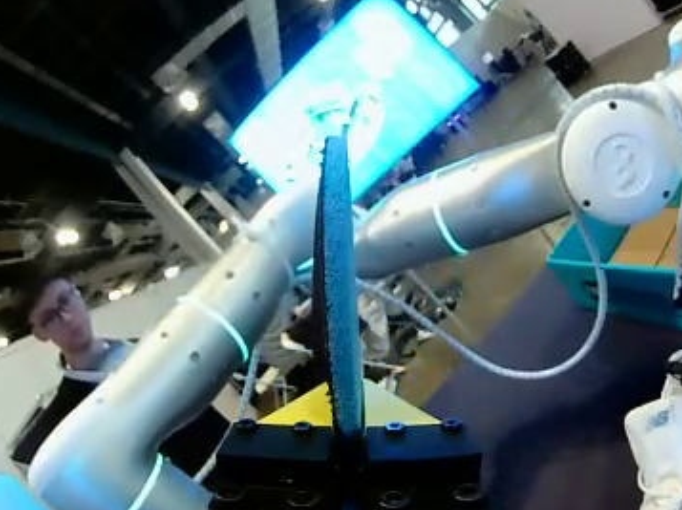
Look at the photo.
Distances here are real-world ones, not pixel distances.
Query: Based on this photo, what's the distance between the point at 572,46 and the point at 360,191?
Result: I'd say 518.3 cm.
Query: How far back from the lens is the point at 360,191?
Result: I'd say 183.6 cm.
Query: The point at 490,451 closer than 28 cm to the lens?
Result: no
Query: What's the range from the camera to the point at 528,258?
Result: 263.5 cm from the camera.
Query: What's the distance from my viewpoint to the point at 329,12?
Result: The camera is 689.4 cm from the point at 329,12.
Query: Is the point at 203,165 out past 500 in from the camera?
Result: no
